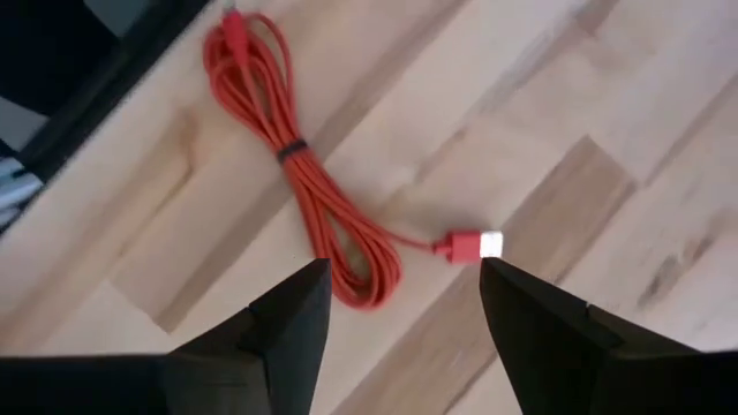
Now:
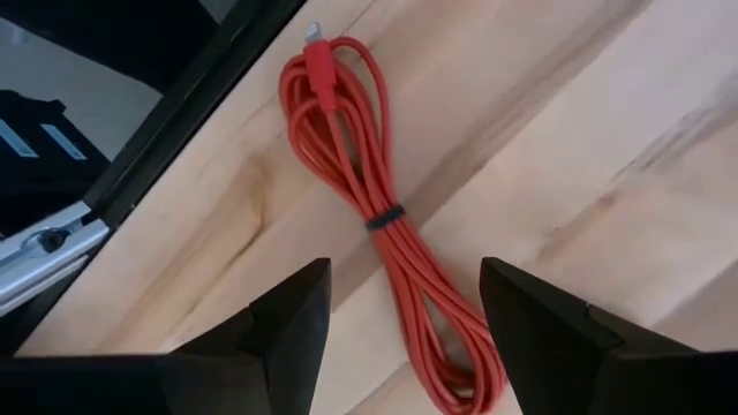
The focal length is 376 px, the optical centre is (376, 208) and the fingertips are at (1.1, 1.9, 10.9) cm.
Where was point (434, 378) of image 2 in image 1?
[339, 281]
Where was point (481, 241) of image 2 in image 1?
[371, 170]
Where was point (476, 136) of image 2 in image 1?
[361, 90]
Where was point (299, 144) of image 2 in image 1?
[220, 95]
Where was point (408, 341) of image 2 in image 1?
[317, 254]
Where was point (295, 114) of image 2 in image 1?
[216, 69]
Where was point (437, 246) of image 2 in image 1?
[337, 177]
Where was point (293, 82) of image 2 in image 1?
[213, 46]
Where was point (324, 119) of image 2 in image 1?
[240, 72]
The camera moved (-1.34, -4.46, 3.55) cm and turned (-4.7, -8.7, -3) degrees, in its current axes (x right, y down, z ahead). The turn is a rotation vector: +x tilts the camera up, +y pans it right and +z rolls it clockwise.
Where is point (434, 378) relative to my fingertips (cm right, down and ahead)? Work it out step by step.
Match in image 1: (339, 281)
Lens distortion: small
With the camera's turn undone = (339, 281) rotated by (4.7, 8.7, 3) degrees = (393, 249)
Disparity in y = 249 - 378 = -129 px
Pixels from centre = 249 - 208 = 41 px
Depth = (focal length * move down - pixels from centre * move ahead) / disparity = (376 * (-4.46) - 41 * 3.55) / (-129) = (-1676.96 - 145.55) / (-129) = -1822.51 / (-129) = 14.1 cm
Right of the camera = (x - centre x) * depth / focal length = (434 - 376) * 14.1 / 376 = 2.2 cm
Down from the camera = (y - centre y) * depth / focal length = (378 - 208) * 14.1 / 376 = 6.4 cm
Offset = (right, down, depth) - fingertips = (2.2, 6.4, 14.1) - (1.1, 1.9, 10.9) = (1.1, 4.5, 3.2) cm
Between the fingers? no
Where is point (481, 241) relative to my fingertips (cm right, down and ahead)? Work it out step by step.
Match in image 1: (371, 170)
Lens distortion: small
With the camera's turn undone = (371, 170) rotated by (4.7, 8.7, 3) degrees = (432, 139)
Disparity in y = 139 - 241 = -102 px
Pixels from centre = 139 - 208 = -69 px
Depth = (focal length * move down - pixels from centre * move ahead) / disparity = (376 * (-4.46) - (-69) * 3.55) / (-102) = (-1676.96 - (-244.95)) / (-102) = -1432.01 / (-102) = 14.0 cm
Right of the camera = (x - centre x) * depth / focal length = (481 - 376) * 14.0 / 376 = 3.9 cm
Down from the camera = (y - centre y) * depth / focal length = (241 - 208) * 14.0 / 376 = 1.2 cm
Offset = (right, down, depth) - fingertips = (3.9, 1.2, 14.0) - (1.1, 1.9, 10.9) = (2.8, -0.7, 3.1) cm
Between the fingers? no
